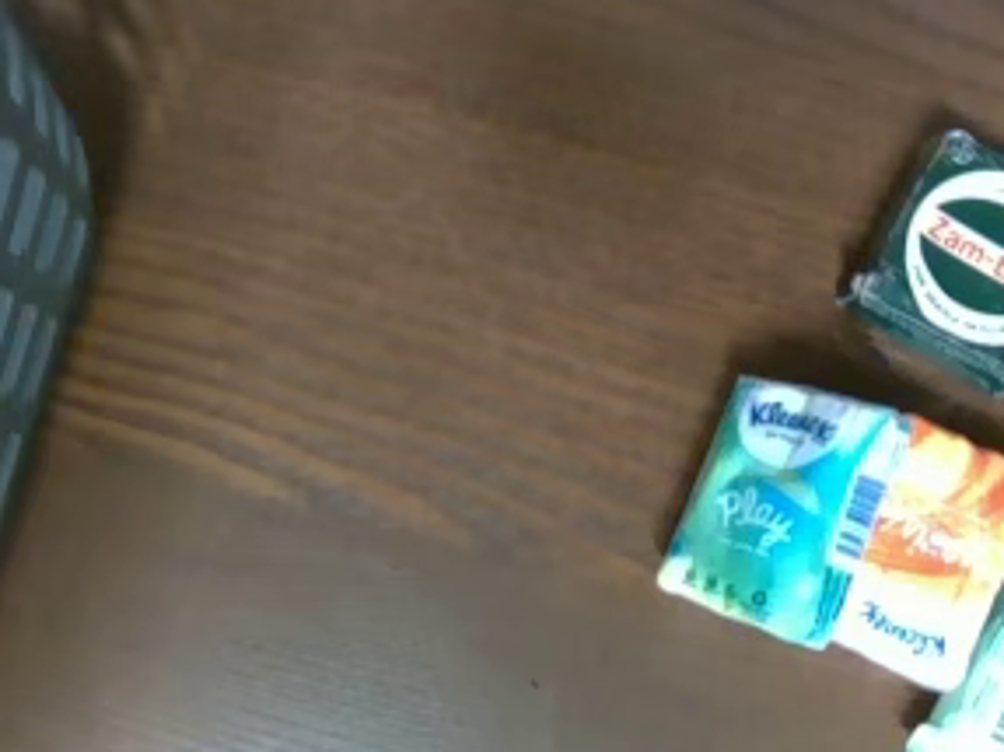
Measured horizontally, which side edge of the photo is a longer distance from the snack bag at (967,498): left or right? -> left
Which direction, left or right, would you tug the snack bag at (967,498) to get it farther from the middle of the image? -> right
